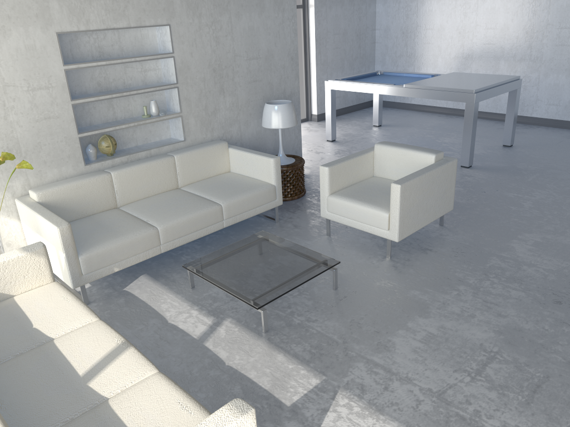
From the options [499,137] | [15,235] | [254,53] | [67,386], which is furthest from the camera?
[499,137]

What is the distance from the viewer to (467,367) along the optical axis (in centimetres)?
254

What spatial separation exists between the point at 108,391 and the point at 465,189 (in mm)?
3942

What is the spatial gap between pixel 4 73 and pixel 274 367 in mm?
2643

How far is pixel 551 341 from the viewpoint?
106 inches

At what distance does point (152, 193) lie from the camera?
160 inches

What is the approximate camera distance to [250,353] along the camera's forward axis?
2727mm

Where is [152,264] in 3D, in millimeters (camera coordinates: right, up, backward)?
(-1007, -388, -3758)

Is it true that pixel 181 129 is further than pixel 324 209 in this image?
Yes

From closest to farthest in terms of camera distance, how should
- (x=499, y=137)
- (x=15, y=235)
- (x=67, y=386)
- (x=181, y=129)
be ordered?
(x=67, y=386) → (x=15, y=235) → (x=181, y=129) → (x=499, y=137)

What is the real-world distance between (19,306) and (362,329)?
187cm

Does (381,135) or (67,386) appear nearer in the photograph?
(67,386)

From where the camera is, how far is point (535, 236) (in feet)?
12.7

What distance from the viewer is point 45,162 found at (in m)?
3.65

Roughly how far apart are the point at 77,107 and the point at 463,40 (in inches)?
232

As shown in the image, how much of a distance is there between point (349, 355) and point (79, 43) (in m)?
3.07

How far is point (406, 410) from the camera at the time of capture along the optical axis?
7.54 feet

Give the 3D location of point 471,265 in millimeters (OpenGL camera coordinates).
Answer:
(1321, -369, -3501)

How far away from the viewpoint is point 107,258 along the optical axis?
3.26 metres

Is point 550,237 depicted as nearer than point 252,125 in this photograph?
Yes

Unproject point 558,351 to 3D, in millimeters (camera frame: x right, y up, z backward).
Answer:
(1447, -733, -2616)

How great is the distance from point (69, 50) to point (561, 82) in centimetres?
616

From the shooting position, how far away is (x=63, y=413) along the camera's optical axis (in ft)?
6.17
